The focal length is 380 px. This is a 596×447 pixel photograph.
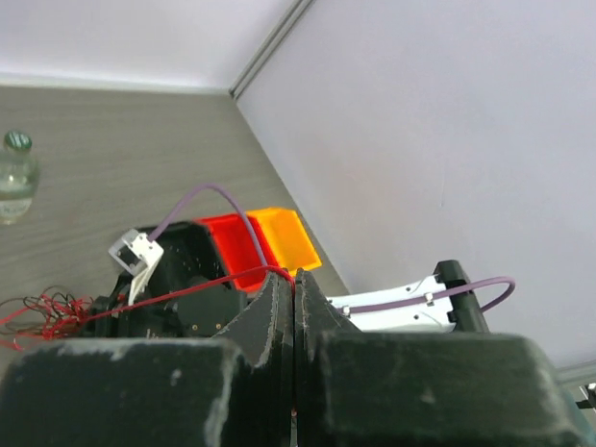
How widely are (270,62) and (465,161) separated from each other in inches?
22.73

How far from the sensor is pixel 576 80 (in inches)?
25.59

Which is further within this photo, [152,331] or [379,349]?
[152,331]

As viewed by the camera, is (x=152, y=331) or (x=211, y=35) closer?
(x=152, y=331)

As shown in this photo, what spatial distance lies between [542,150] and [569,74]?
5.27 inches

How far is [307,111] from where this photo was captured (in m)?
0.990

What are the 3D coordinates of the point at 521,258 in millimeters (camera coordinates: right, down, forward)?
(459, 71, 764)

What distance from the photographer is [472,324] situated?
1.354 feet

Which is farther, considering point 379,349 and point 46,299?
point 46,299

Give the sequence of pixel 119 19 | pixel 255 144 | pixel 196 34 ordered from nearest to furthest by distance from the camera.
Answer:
1. pixel 119 19
2. pixel 196 34
3. pixel 255 144

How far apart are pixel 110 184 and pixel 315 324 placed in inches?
27.96

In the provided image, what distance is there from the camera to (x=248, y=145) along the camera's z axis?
3.332 ft

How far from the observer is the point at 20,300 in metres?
0.519

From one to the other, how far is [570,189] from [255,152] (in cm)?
71.5

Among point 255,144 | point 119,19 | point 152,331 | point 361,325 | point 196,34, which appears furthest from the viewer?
point 255,144

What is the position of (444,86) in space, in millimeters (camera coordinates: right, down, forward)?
(305, -286, 780)

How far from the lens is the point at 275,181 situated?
101.6 centimetres

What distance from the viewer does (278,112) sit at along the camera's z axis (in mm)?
1045

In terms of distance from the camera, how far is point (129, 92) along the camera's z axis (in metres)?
0.840

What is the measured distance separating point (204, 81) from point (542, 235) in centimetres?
88.2

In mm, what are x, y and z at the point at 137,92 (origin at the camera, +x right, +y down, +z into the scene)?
(-363, -297, 857)

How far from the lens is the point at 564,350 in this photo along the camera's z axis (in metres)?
0.752
